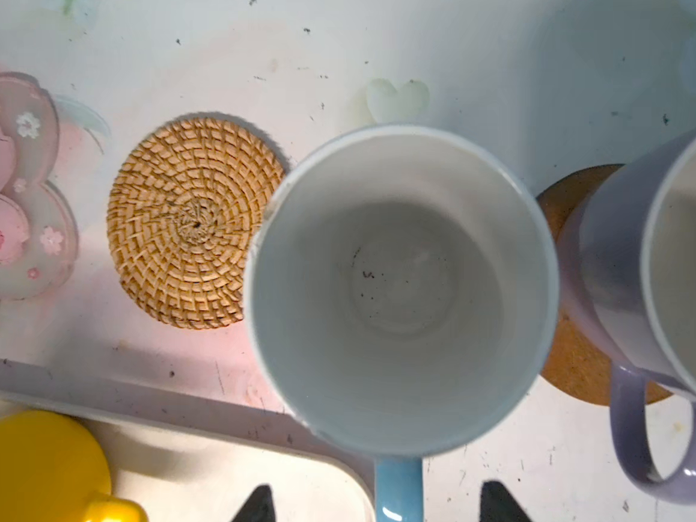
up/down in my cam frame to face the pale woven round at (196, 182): up
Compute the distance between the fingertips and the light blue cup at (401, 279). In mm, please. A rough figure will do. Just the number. 129
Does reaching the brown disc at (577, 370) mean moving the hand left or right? right
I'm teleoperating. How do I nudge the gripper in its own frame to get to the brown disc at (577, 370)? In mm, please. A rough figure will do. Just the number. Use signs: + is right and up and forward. (102, -44, 98)
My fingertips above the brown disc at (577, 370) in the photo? no
